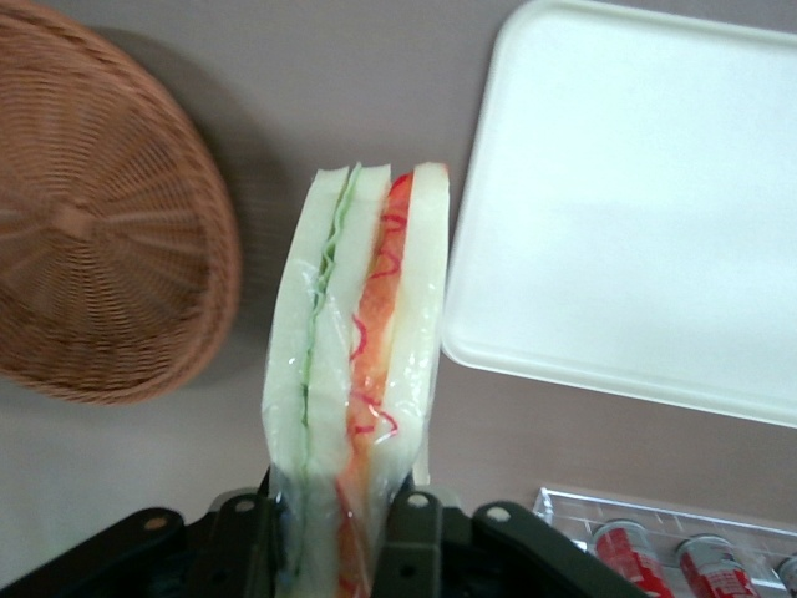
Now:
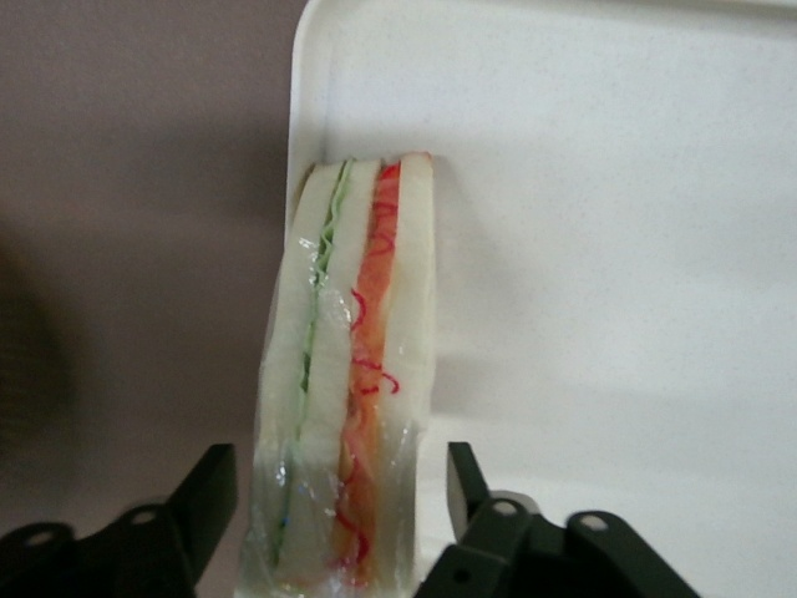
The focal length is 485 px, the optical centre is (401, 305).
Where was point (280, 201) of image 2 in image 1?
[470, 134]
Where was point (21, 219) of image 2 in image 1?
[299, 142]
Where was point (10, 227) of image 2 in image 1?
[290, 147]
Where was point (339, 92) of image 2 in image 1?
[517, 71]
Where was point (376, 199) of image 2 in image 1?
moved
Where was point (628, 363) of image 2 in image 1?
[662, 235]
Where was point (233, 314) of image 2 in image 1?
hidden
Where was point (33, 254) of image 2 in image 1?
[301, 164]
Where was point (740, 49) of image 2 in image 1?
[737, 57]
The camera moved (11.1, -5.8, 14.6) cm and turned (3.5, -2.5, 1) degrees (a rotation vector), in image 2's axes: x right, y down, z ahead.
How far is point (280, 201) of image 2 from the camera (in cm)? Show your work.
Same point in image 1: (470, 134)
Lens distortion: small
With the camera's turn undone = (470, 134) rotated by (-3.5, 2.5, -1) degrees = (487, 164)
Disparity in x = 487 - 280 = 207 px
Pixels from centre = 487 - 401 = 86 px
Depth = (focal length * move right - pixels from centre * move ahead) / disparity = (485 * 11.1 - 86 * 14.6) / 207 = (5383.5 - 1255.6) / 207 = 4127.9 / 207 = 19.9 cm
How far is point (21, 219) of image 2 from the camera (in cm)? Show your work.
Same point in image 1: (299, 142)
Lens distortion: small
With the camera's turn undone = (299, 142) rotated by (-3.5, 2.5, -1) degrees = (320, 177)
Disparity in x = 320 - 21 = 299 px
Pixels from centre = 320 - 401 = -81 px
Depth = (focal length * move right - pixels from centre * move ahead) / disparity = (485 * 11.1 - (-81) * 14.6) / 299 = (5383.5 - (-1182.6)) / 299 = 6566.1 / 299 = 22.0 cm
